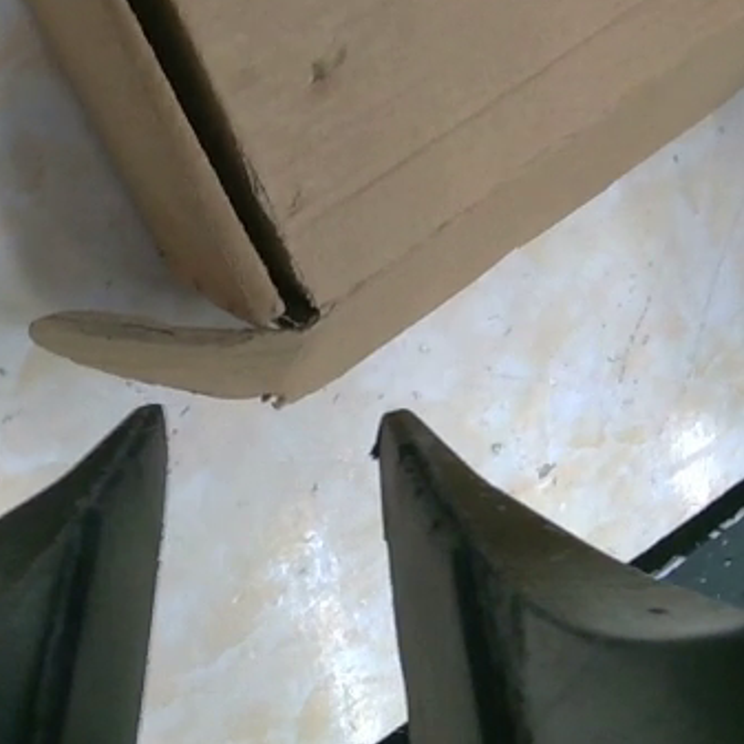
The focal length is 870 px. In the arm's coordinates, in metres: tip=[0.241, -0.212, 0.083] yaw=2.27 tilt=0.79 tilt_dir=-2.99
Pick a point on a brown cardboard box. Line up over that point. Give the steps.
Brown cardboard box: at (367, 32)
Going straight down, the gripper lands at: (146, 341)
Offset right in the image ≈ 0.017 m
Offset up in the image ≈ 0.067 m
Image right, in the arm's axes = (cos(yaw), sin(yaw)) = (cos(2.27), sin(2.27)) = (-0.644, 0.765)
Image up, in the arm's axes = (-sin(yaw), cos(yaw)) = (-0.765, -0.644)
Move = offset right × image right + offset up × image up = 0.017 × (-0.644, 0.765) + 0.067 × (-0.765, -0.644) = (-0.062, -0.030) m
Target = tip + move = (0.241, -0.212) + (-0.062, -0.030) = (0.179, -0.242) m
Distance to move = √((-0.062)² + (-0.030)²) = 0.069 m
Already lined up (within 0.02 m)? 0.069 ≥ 0.02, so no
